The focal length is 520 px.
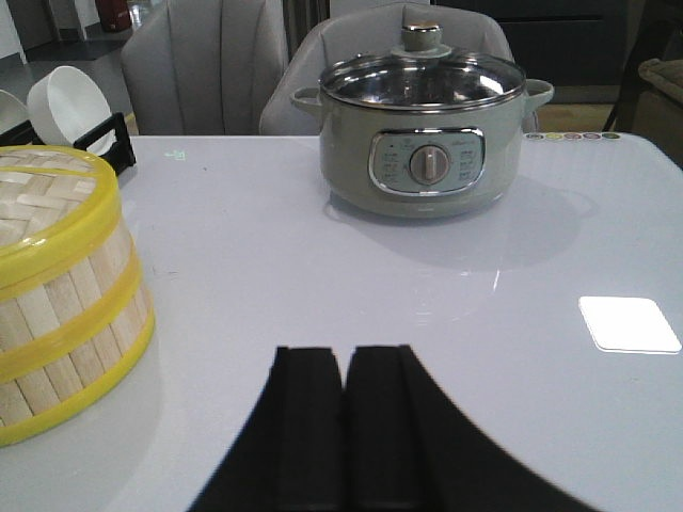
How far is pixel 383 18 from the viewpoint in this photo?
3.198 feet

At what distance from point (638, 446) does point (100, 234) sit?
0.397 m

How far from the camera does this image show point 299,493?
7.4 cm

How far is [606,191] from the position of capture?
664 millimetres

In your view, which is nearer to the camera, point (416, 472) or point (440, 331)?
point (416, 472)

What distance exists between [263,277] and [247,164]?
0.964ft

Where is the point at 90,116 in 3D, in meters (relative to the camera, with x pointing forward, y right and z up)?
(0.739, -0.346, 0.177)

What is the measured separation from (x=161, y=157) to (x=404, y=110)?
0.445 meters

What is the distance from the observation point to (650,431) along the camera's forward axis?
360mm

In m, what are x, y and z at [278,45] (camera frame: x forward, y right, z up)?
(1.346, -0.154, 0.506)

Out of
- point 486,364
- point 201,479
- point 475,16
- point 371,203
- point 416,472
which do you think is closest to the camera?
point 416,472

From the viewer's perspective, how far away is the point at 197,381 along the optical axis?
419 millimetres

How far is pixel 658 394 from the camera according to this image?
38.5cm

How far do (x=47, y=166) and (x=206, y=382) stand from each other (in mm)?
210

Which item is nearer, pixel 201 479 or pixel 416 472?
pixel 416 472

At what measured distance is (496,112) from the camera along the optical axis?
0.547 metres

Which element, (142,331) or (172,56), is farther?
(172,56)

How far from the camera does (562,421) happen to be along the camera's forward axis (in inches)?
14.54

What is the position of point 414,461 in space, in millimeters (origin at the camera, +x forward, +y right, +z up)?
(83, 12, -34)

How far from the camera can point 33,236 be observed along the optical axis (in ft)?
1.115

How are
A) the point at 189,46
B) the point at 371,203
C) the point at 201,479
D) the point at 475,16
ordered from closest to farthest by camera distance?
the point at 201,479
the point at 371,203
the point at 475,16
the point at 189,46

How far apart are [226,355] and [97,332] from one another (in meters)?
0.102

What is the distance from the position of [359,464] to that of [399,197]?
0.501 meters
